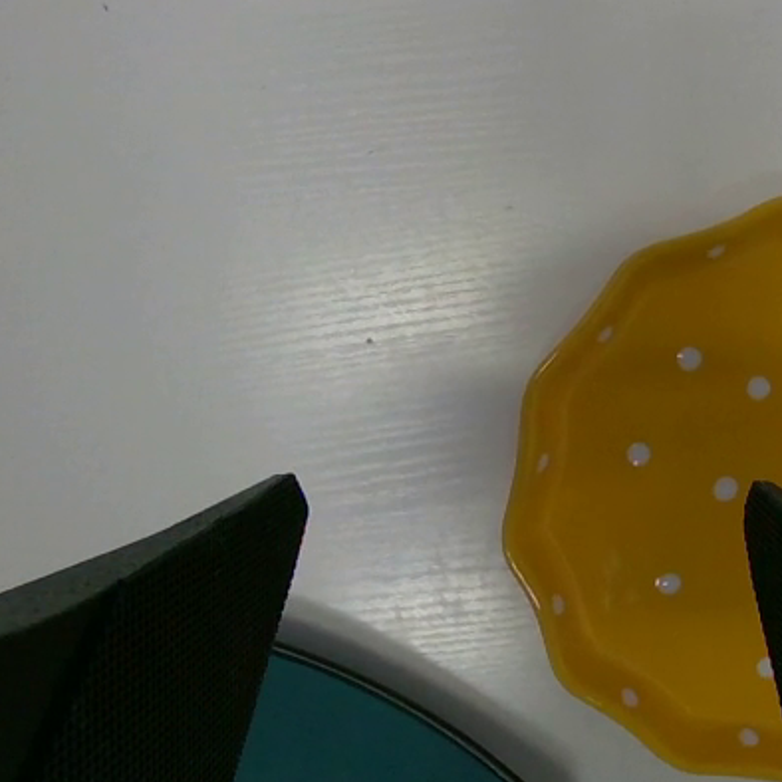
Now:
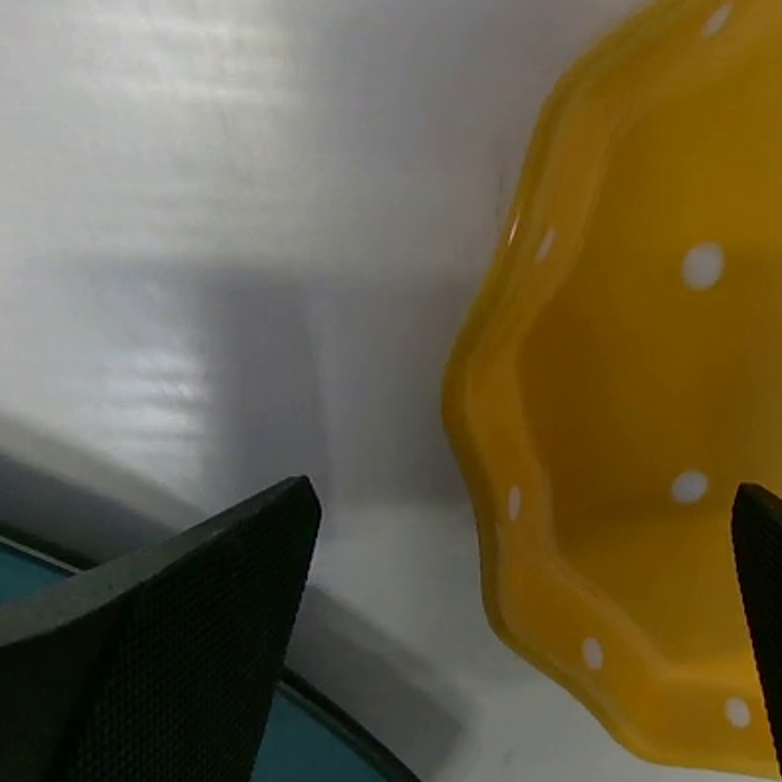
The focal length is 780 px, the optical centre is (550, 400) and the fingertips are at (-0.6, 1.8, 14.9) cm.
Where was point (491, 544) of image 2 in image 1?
[547, 632]
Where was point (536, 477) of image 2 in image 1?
[571, 589]
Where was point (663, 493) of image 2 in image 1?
[653, 589]
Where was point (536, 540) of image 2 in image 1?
[578, 627]
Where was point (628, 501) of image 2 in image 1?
[631, 597]
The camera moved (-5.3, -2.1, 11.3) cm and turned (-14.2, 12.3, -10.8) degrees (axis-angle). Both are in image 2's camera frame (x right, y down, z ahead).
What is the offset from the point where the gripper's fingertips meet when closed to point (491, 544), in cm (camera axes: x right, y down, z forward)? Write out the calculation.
In image 1: (547, 632)
Lens distortion: small
With the camera's turn undone = (547, 632) rotated by (14.2, -12.3, 10.8) degrees = (355, 416)
Parallax in x = 355 − 491 = -136 px
Pixels from centre = 355 − 550 = -195 px
Depth = (focal length × move right − pixels from centre × move ahead) / parallax = (780 × (-5.3) − (-195) × 11.3) / (-136) = (-4134 − (-2203.5)) / (-136) = -1930.5 / (-136) = 14.2 cm
Right of the camera = (x − centre x) × depth / focal length = (491 − 550) × 14.2 / 780 = -1.1 cm
Down from the camera = (y − centre y) × depth / focal length = (544 − 400) × 14.2 / 780 = 2.6 cm
Offset = (right, down, depth) − fingertips = (-1.1, 2.6, 14.2) − (-0.6, 1.8, 14.9) = (-0.5, 0.8, -0.7) cm
If I closed now, would that point be between the fingertips? yes
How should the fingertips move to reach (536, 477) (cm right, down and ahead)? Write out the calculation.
In image 1: (571, 589)
Lens distortion: small
With the camera's turn undone = (571, 589) rotated by (14.2, -12.3, 10.8) degrees = (386, 379)
Parallax in x = 386 − 536 = -150 px
Pixels from centre = 386 − 550 = -164 px
Depth = (focal length × move right − pixels from centre × move ahead) / parallax = (780 × (-5.3) − (-164) × 11.3) / (-150) = (-4134 − (-1853.2)) / (-150) = -2280.8 / (-150) = 15.2 cm
Right of the camera = (x − centre x) × depth / focal length = (536 − 550) × 15.2 / 780 = -0.3 cm
Down from the camera = (y − centre y) × depth / focal length = (477 − 400) × 15.2 / 780 = 1.5 cm
Offset = (right, down, depth) − fingertips = (-0.3, 1.5, 15.2) − (-0.6, 1.8, 14.9) = (0.3, -0.3, 0.3) cm
If I closed now, would that point be between the fingertips? yes
